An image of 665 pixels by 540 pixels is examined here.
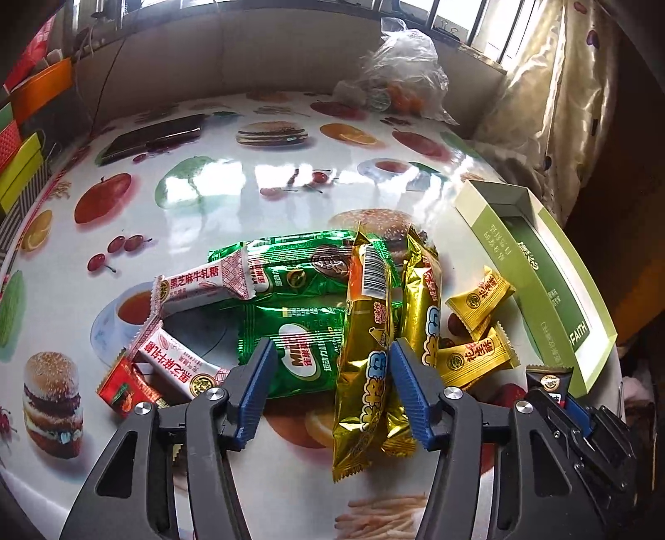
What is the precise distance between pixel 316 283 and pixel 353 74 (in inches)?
17.23

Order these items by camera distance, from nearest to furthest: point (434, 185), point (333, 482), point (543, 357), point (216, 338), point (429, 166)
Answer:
point (333, 482), point (216, 338), point (543, 357), point (434, 185), point (429, 166)

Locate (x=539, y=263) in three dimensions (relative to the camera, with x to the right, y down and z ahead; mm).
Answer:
(248, -18, 229)

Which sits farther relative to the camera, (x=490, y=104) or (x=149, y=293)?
(x=490, y=104)

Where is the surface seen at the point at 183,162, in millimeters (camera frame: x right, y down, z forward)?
(-164, -130, 229)

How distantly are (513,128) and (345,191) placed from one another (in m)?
0.694

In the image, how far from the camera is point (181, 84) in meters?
0.335

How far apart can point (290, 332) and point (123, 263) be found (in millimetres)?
148

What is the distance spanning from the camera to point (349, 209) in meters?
0.219

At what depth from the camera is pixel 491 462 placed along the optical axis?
0.113m

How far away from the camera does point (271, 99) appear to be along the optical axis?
0.368 m

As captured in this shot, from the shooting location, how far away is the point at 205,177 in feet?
0.714

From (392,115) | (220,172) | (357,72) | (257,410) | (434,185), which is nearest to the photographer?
(257,410)

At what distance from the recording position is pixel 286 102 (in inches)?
14.29

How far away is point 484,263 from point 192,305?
24.4 centimetres

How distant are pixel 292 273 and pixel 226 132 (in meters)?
0.251

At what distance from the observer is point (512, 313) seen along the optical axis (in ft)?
0.609

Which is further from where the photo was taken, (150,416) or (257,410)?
(257,410)

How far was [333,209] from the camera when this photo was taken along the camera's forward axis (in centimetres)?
21.5

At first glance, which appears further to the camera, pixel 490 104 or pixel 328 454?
pixel 490 104

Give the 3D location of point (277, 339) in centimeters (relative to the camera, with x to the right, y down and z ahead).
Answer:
(-2.9, 3.3, 13.3)

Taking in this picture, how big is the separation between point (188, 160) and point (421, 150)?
1.025 feet

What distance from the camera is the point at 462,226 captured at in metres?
0.237
